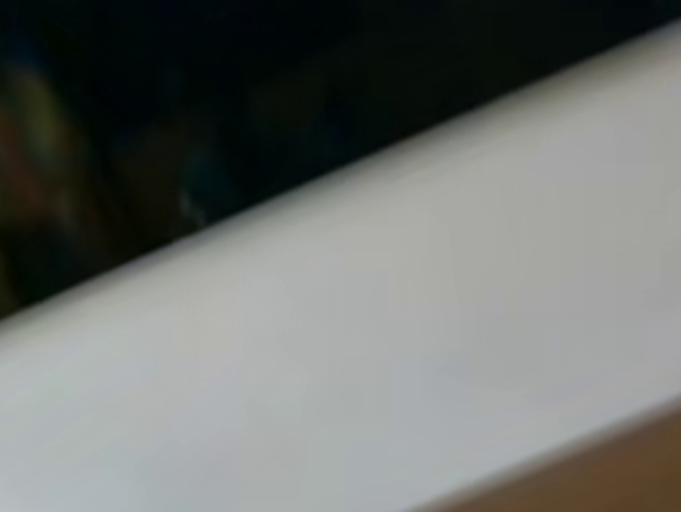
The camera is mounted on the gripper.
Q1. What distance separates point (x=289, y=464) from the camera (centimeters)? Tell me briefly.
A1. Measured from the camera, point (x=289, y=464) is 95 cm away.

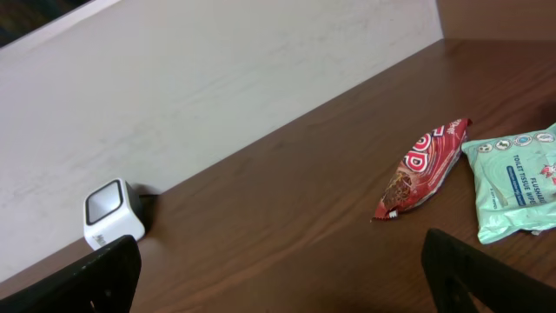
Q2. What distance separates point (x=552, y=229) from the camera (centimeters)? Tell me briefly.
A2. Measured from the camera, point (x=552, y=229) is 23 cm away.

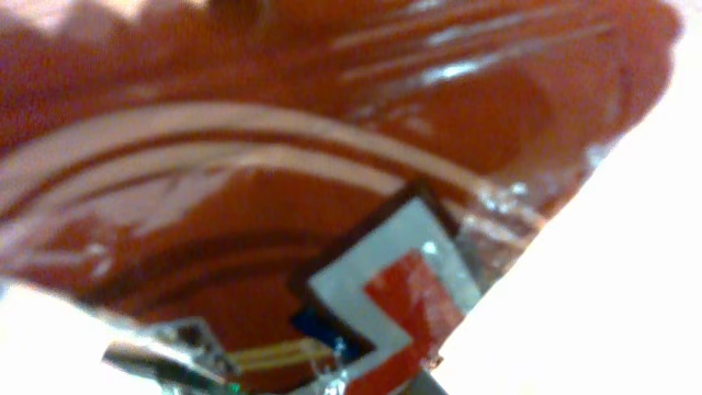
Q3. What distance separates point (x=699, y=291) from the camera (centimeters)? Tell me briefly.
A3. Measured from the camera, point (x=699, y=291) is 18 cm away.

